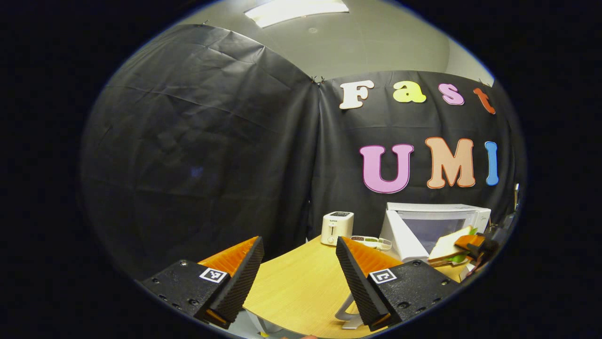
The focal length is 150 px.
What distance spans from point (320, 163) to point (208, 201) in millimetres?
701

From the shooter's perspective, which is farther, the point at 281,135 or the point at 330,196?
the point at 330,196

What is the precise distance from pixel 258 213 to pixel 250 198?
0.08 meters

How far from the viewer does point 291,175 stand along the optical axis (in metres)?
0.80

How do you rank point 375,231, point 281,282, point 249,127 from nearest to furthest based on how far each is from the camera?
point 281,282 → point 249,127 → point 375,231

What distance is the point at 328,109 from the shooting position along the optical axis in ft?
3.40

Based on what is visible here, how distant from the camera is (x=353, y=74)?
1.00 meters

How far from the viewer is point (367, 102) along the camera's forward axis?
2.789 ft

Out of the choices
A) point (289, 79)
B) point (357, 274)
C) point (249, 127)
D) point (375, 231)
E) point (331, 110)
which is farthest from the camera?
point (331, 110)

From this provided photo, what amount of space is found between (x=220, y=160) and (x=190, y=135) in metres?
0.15

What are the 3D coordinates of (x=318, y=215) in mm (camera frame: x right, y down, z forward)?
(116, 312, 900)

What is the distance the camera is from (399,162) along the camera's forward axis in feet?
2.19

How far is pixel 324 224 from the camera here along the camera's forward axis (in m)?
0.63

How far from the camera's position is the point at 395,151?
686 mm

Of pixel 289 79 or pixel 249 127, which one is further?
pixel 289 79

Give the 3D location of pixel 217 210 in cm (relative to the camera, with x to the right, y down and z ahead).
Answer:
(-29.6, 15.8, 46.8)

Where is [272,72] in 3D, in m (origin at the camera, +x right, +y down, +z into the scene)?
(-0.164, -0.669, 0.700)

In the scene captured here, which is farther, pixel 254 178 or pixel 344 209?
pixel 344 209

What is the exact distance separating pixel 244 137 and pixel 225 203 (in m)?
0.31

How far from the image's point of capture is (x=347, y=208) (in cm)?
81.9

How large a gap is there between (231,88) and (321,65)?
114.2 centimetres

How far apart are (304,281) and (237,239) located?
33.1cm

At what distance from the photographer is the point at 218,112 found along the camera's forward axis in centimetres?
47.7
